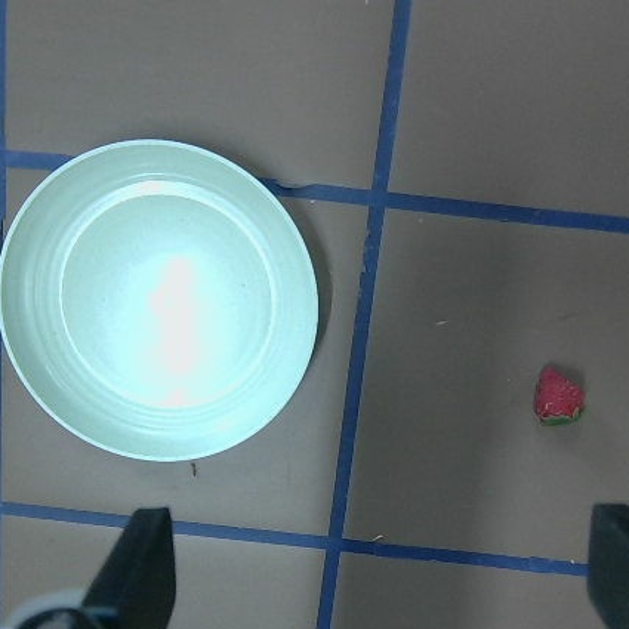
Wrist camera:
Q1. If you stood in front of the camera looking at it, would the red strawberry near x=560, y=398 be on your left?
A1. yes

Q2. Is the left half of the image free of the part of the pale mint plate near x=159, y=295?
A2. no

